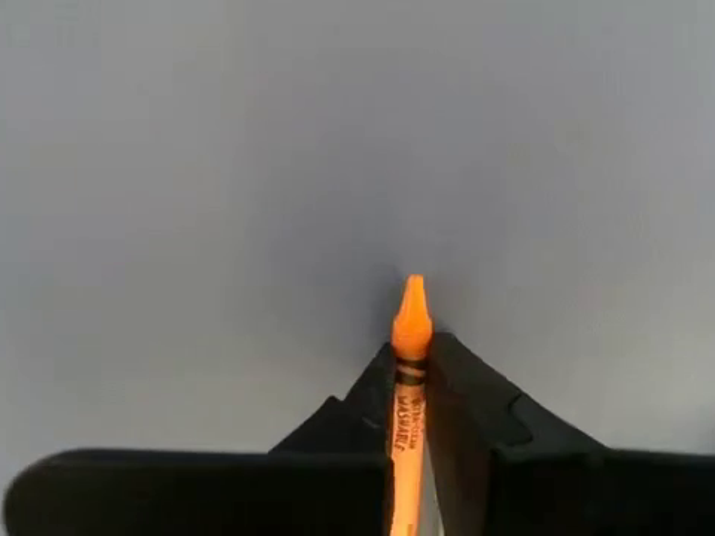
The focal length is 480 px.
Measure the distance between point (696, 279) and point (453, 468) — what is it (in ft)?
0.305

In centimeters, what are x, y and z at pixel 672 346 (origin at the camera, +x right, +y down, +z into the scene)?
(8.2, 2.0, 12.7)

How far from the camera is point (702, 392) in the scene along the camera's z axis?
13.4 centimetres

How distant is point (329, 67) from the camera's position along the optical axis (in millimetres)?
94

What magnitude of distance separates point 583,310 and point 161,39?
112 millimetres

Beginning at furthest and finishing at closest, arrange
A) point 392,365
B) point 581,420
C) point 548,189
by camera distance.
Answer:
point 581,420
point 548,189
point 392,365

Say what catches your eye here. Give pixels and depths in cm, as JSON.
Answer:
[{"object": "orange crayon", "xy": [407, 378], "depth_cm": 8.8}]

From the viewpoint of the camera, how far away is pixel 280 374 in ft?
0.392

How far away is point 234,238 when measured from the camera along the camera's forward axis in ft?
0.346

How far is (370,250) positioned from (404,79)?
0.120 ft

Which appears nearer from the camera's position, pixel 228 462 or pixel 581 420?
pixel 228 462

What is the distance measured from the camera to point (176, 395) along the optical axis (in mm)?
119

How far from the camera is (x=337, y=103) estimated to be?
0.097m

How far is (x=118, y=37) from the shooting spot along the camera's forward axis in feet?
0.290

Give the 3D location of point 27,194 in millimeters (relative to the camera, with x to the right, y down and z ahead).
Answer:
(-69, -15, 97)

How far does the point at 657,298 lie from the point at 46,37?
0.146 metres

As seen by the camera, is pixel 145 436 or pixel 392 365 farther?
pixel 145 436

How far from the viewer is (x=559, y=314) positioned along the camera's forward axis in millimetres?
120
